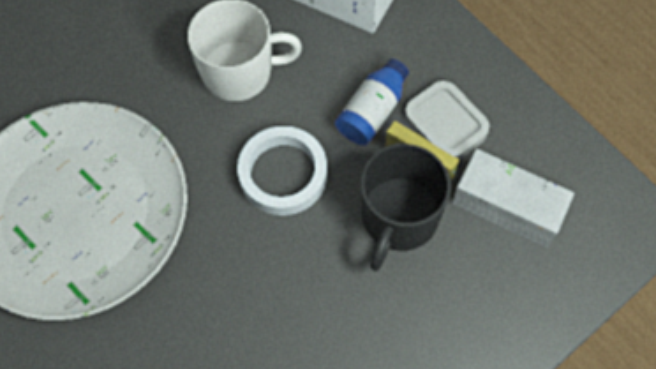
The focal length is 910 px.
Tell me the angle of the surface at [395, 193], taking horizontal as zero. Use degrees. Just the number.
0
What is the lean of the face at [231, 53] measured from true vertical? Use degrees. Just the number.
89
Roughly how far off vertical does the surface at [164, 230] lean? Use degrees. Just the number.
68
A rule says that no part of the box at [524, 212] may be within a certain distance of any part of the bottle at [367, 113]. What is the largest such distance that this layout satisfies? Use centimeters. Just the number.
11.0
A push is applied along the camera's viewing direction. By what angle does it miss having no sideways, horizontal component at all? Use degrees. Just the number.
23
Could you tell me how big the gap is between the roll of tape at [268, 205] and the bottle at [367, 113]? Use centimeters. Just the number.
3.1
